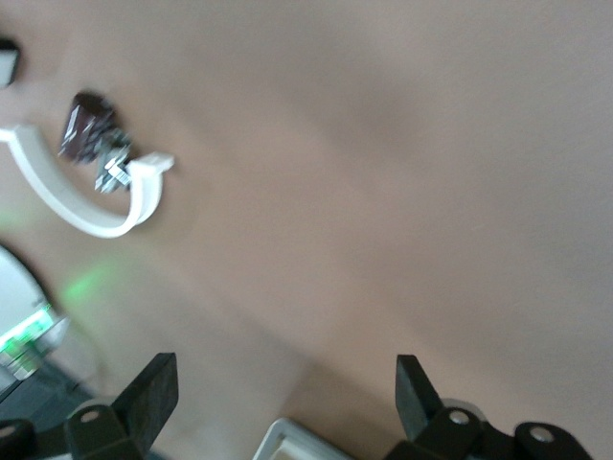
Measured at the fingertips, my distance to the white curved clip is three hundred fifty-nine millimetres.
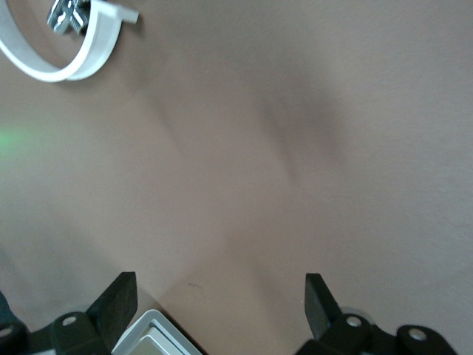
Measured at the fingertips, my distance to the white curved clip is two hundred fifteen millimetres.
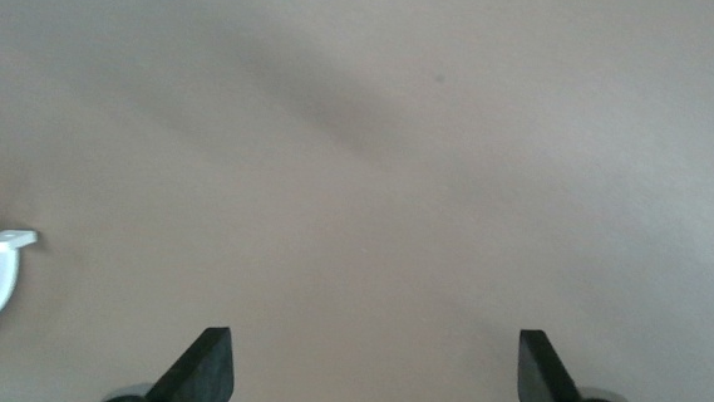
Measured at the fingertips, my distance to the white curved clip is three hundred six millimetres.
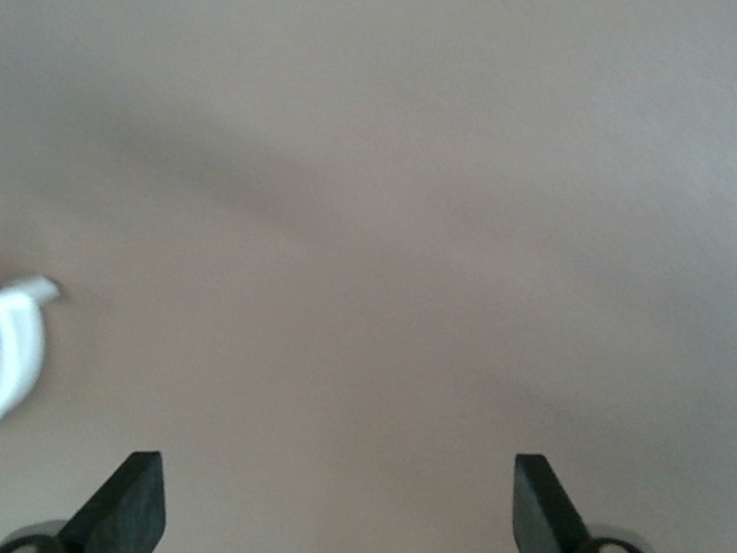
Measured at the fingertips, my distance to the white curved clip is two hundred seventy-two millimetres.
